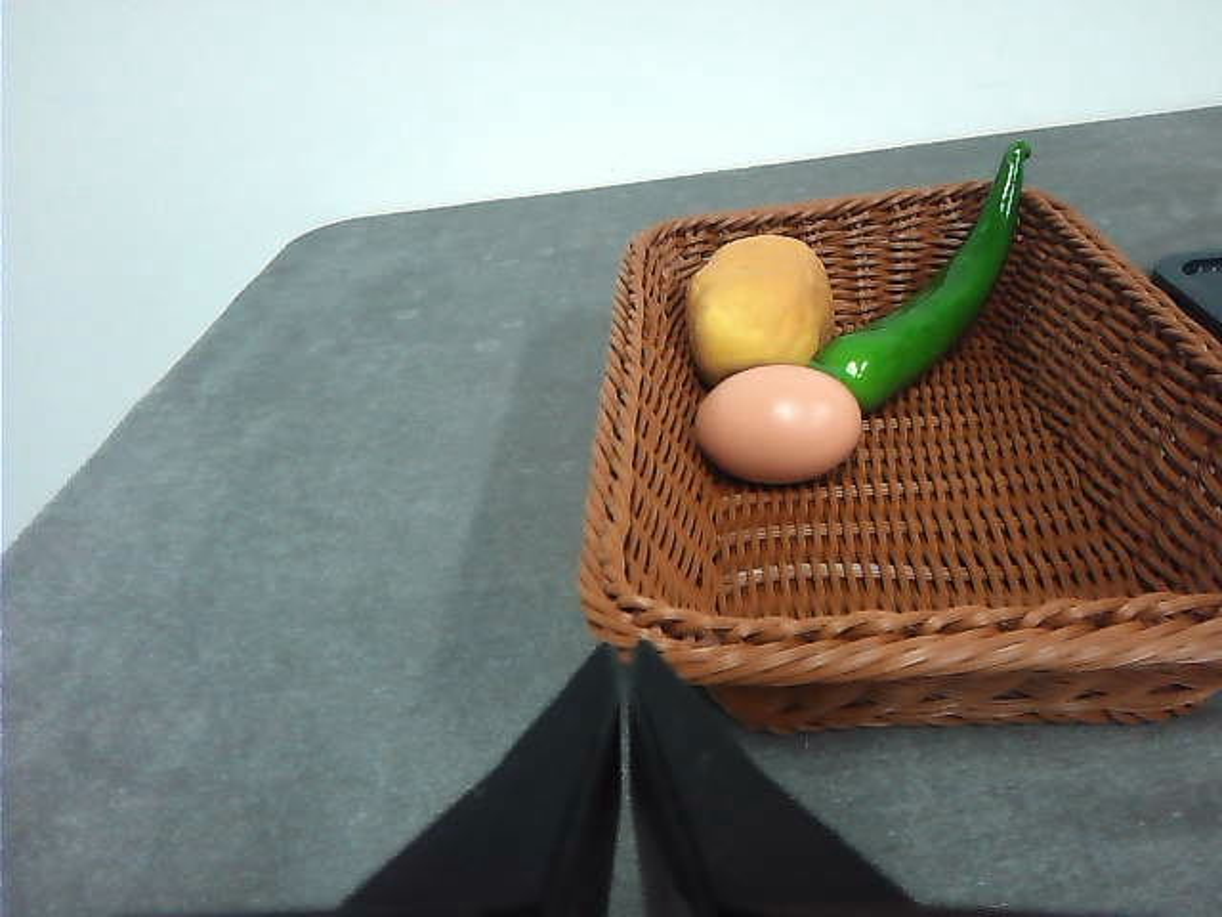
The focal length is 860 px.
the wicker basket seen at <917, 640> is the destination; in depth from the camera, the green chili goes closer
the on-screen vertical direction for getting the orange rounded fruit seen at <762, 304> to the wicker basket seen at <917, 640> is down
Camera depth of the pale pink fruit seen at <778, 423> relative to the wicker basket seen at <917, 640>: farther.
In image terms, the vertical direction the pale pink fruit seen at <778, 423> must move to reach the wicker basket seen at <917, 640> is down.
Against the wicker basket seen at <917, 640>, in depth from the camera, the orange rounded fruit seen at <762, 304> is farther.
